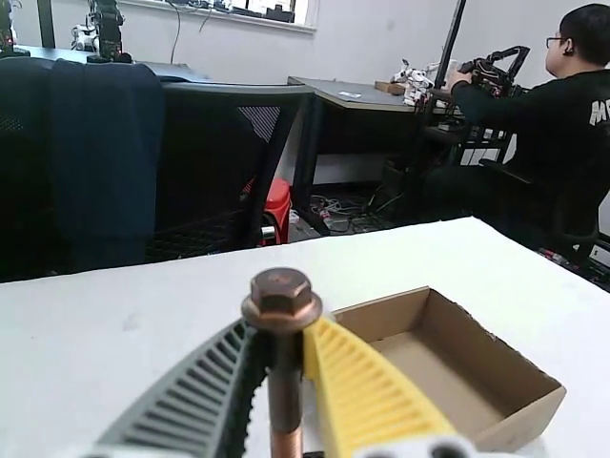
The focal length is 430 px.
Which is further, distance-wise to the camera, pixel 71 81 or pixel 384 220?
pixel 384 220

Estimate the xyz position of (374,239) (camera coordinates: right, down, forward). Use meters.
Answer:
(0.126, 0.012, 0.808)

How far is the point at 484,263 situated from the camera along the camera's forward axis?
779mm

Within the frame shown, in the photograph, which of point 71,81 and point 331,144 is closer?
point 71,81

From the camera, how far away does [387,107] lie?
2.141 meters

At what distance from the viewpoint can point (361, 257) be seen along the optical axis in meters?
0.737

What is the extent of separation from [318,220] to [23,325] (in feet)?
6.082

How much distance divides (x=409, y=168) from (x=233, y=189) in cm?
165.5

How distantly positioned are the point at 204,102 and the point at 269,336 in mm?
636

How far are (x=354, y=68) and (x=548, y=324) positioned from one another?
2479 mm

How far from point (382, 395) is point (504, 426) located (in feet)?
1.152

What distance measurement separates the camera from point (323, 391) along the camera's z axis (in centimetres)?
9.4

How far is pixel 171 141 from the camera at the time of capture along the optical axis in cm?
68.5

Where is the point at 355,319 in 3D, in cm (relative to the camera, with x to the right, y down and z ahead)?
(5.6, 10.2, 50.6)

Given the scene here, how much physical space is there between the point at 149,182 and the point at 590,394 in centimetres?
65.5

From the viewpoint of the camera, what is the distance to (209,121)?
715 millimetres

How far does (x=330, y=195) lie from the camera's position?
2763 millimetres

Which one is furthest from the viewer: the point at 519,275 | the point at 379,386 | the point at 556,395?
the point at 519,275

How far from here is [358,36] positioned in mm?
2737

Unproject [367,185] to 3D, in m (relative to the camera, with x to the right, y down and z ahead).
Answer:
(0.410, -0.318, 2.922)

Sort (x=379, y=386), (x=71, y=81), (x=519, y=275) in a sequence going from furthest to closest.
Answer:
(x=519, y=275), (x=71, y=81), (x=379, y=386)

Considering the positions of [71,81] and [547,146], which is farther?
[547,146]

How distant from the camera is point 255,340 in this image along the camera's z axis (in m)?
0.112
